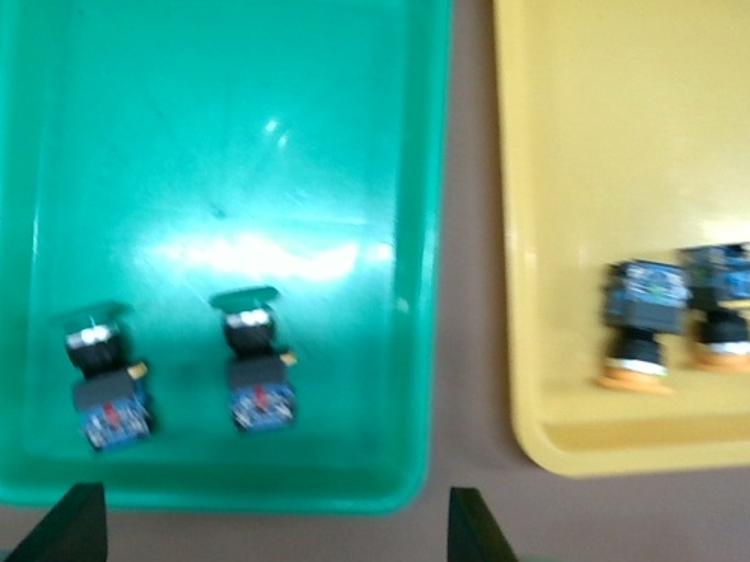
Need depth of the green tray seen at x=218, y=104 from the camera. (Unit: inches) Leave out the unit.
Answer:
13.7
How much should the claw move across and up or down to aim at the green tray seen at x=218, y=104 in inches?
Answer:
left: 1.9 / up: 5.8
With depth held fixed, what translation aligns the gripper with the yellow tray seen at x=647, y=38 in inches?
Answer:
right: 8.8 / up: 7.7
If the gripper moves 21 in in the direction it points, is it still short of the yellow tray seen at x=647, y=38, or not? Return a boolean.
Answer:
false
